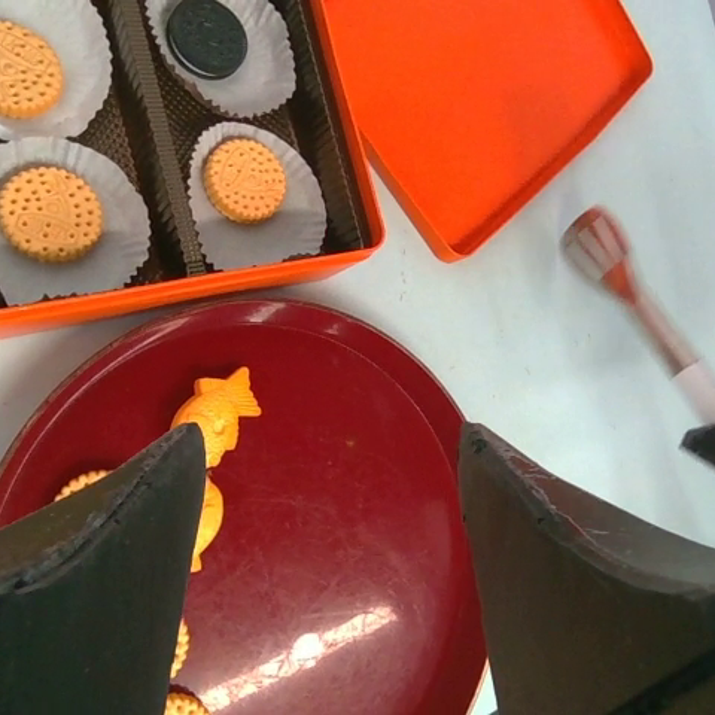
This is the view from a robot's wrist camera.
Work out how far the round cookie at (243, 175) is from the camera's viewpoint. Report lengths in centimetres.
36.4 centimetres
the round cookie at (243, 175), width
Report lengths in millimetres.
47 millimetres
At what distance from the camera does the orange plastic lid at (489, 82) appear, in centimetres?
49.3 centimetres
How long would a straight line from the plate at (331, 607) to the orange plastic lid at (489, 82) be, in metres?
0.397 metres
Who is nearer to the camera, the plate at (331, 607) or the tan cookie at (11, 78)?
the tan cookie
